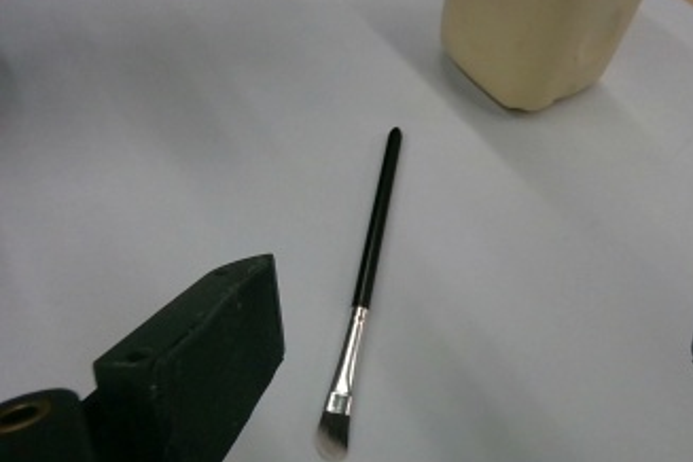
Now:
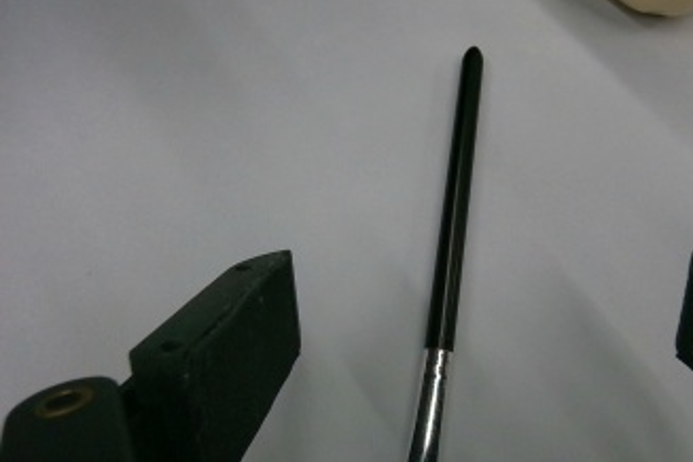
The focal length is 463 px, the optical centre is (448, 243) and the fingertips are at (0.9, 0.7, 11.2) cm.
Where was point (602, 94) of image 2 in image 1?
[481, 160]
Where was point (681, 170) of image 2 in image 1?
[531, 210]
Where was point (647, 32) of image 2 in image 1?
[514, 121]
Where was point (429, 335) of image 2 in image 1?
[353, 298]
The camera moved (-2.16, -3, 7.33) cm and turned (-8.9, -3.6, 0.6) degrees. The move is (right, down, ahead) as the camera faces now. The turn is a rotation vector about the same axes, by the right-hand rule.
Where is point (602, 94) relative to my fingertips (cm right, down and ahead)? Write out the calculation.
Match in image 1: (481, 160)
Lens distortion: small
Without the rotation = (481, 160) rotated by (8.9, 3.6, -0.6) degrees = (511, 82)
Shift in x = 511 - 602 = -91 px
Pixels from centre = 511 - 448 = 63 px
Depth = (focal length * move right - pixels from centre * move ahead) / shift = (463 * (-2.16) - 63 * 7.33) / (-91) = (-1000.08 - 461.79) / (-91) = -1461.87 / (-91) = 16.1 cm
Right of the camera = (x - centre x) * depth / focal length = (602 - 448) * 16.1 / 463 = 5.4 cm
Down from the camera = (y - centre y) * depth / focal length = (94 - 243) * 16.1 / 463 = -5.2 cm
Offset = (right, down, depth) - fingertips = (5.4, -5.2, 16.1) - (0.9, 0.7, 11.2) = (4.5, -5.9, 4.9) cm
Would closing now pinch that exact spot? no
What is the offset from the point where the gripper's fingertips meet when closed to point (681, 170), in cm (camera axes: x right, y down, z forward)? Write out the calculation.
Match in image 1: (531, 210)
Lens distortion: small
Without the rotation = (531, 210) rotated by (8.9, 3.6, -0.6) degrees = (563, 134)
Shift in x = 563 - 681 = -118 px
Pixels from centre = 563 - 448 = 115 px
Depth = (focal length * move right - pixels from centre * move ahead) / shift = (463 * (-2.16) - 115 * 7.33) / (-118) = (-1000.08 - 842.95) / (-118) = -1843.03 / (-118) = 15.6 cm
Right of the camera = (x - centre x) * depth / focal length = (681 - 448) * 15.6 / 463 = 7.9 cm
Down from the camera = (y - centre y) * depth / focal length = (170 - 243) * 15.6 / 463 = -2.5 cm
Offset = (right, down, depth) - fingertips = (7.9, -2.5, 15.6) - (0.9, 0.7, 11.2) = (7.0, -3.2, 4.4) cm
Would closing now pinch that exact spot? no
